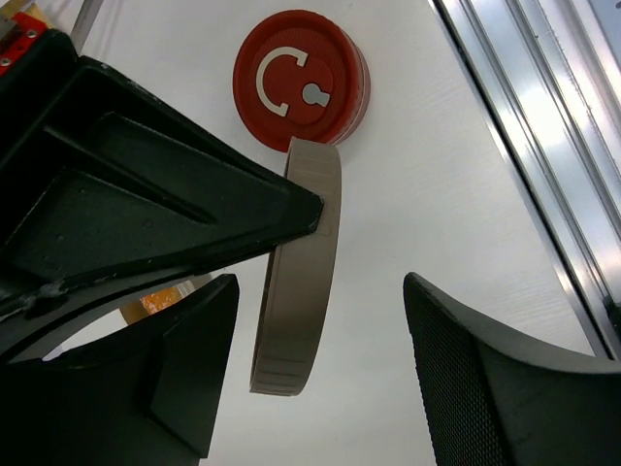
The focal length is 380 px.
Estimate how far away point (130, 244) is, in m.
0.107
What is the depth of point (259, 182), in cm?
12.2
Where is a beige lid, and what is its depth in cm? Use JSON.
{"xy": [298, 281], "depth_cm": 12.5}
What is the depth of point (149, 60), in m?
0.430
